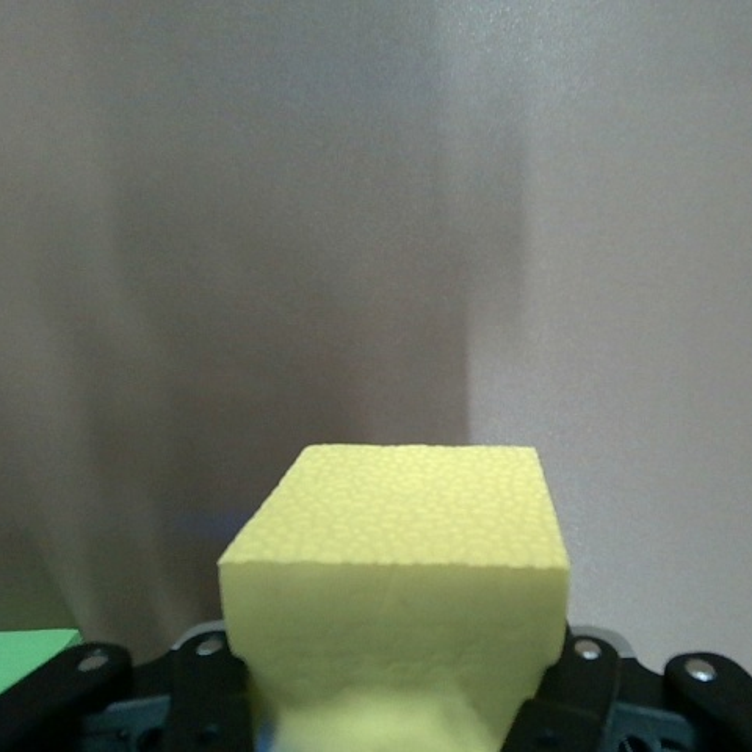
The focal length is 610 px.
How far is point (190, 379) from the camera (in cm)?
23.2
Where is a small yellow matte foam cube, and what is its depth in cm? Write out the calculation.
Position in the image: (395, 567)
Edges: (221, 590), (565, 596)
Apparent span = √((565 − 221)² + (596 − 590)²) = 344 px
Physical span ≈ 5.9 cm
Distance = focal length × physical span ÷ apparent span = 610 × 5.9 ÷ 344 = 10.5 cm
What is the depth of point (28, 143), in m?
0.211
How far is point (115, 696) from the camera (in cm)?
10.3
